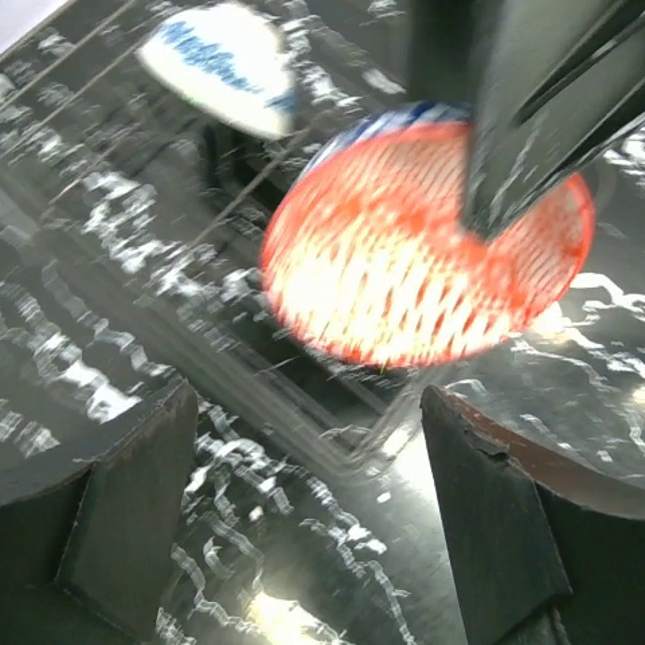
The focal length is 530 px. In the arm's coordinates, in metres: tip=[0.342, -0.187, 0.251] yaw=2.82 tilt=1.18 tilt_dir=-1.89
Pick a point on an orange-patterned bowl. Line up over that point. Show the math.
Orange-patterned bowl: pixel (374, 278)
Going straight down, the gripper lands at: (314, 457)
Offset right in the picture ≈ 0.021 m
Offset up in the picture ≈ 0.043 m
Picture right, in the arm's axes = (cos(yaw), sin(yaw)) = (cos(2.82), sin(2.82)) = (-0.949, 0.316)
Picture up, in the arm's axes = (-sin(yaw), cos(yaw)) = (-0.316, -0.949)
Move = offset right × picture right + offset up × picture up = 0.021 × (-0.949, 0.316) + 0.043 × (-0.316, -0.949) = (-0.034, -0.034) m
New position = tip + move = (0.342, -0.187) + (-0.034, -0.034) = (0.308, -0.221) m
Length of the move = √((-0.034)² + (-0.034)²) = 0.048 m
Lined up before the move (within 0.02 m)? 0.048 ≥ 0.02, so no
